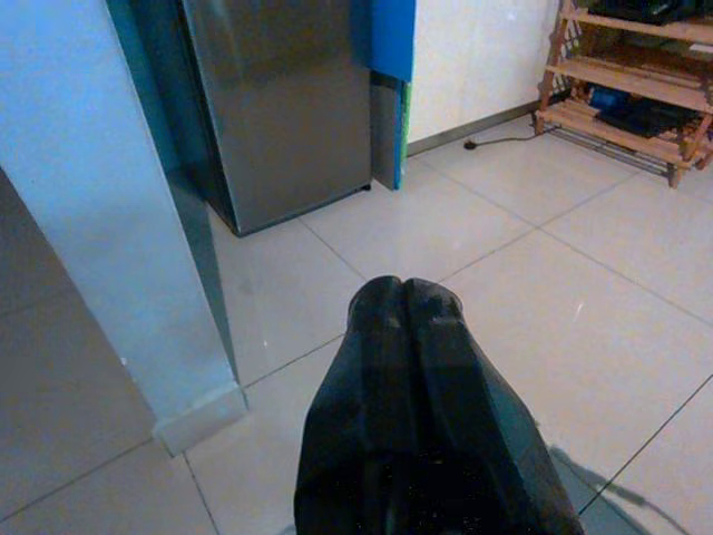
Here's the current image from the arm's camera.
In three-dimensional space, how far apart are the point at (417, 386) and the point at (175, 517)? 33.4 inches
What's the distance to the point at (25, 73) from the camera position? 16.9 inches
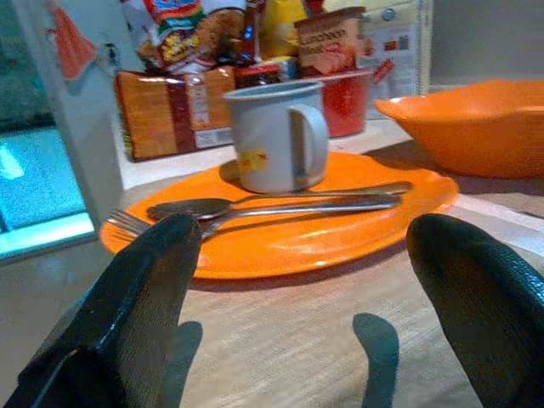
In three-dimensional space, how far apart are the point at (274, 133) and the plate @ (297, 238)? 3.9 inches
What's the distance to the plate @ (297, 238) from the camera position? 8.0 inches
